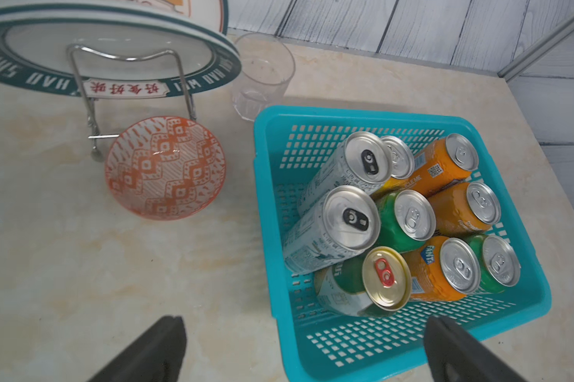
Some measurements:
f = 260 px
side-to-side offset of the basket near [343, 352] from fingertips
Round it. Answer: right 4 centimeters
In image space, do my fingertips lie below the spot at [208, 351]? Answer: no
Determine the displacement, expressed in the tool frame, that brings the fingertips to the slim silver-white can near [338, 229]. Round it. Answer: right 3 centimeters, down 4 centimeters, forward 11 centimeters
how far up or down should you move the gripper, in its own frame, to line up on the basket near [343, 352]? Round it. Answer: down 17 centimeters
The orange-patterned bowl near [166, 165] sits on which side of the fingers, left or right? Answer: left
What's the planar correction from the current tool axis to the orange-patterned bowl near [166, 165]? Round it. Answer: left 16 centimeters, down 4 centimeters
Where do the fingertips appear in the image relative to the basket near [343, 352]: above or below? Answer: above
